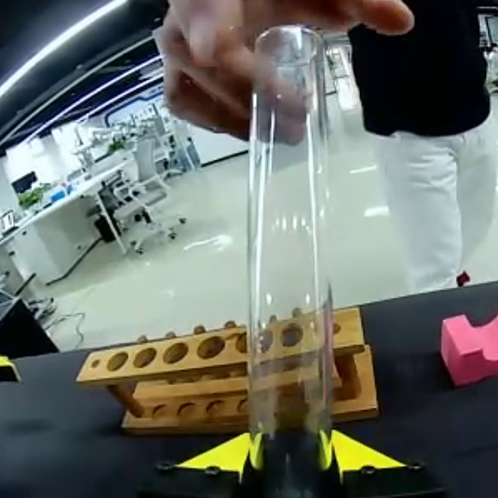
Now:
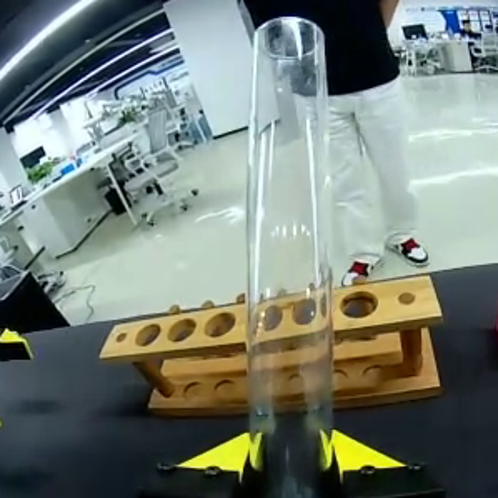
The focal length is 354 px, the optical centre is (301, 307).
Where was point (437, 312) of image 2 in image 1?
[360, 341]
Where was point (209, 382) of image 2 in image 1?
[174, 404]
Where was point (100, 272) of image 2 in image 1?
[90, 299]
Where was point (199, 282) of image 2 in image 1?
[186, 308]
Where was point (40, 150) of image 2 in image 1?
[32, 176]
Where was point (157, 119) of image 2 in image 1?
[145, 146]
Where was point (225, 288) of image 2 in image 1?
[211, 316]
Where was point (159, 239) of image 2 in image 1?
[147, 266]
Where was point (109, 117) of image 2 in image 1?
[99, 144]
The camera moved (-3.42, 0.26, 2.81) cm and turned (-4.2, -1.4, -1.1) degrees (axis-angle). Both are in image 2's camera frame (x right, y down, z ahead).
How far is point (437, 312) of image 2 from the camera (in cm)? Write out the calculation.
In image 1: (360, 341)
Lens distortion: too large to triangulate
Estimated depth: about 18.4 cm
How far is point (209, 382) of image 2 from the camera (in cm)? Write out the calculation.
In image 1: (174, 404)
Lens distortion: too large to triangulate
Estimated depth: about 28.5 cm
